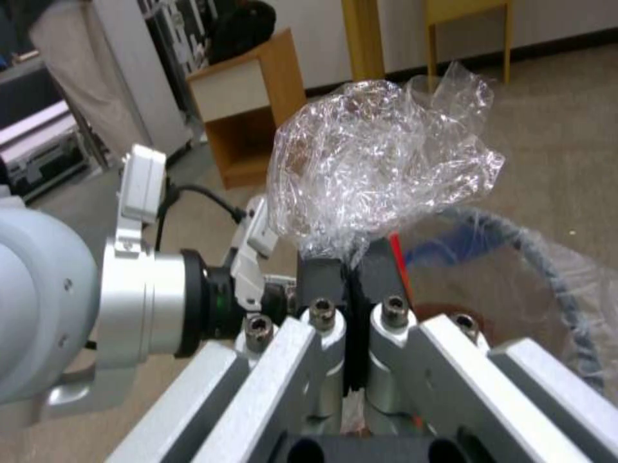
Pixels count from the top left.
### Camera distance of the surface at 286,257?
41.5 in

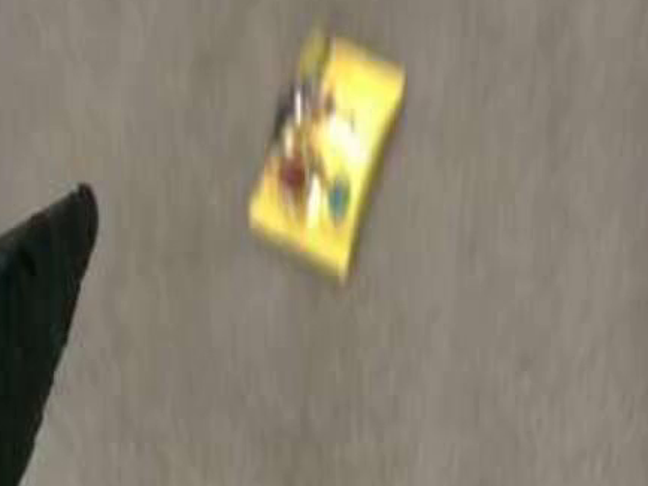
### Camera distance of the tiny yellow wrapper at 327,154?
14.8 in

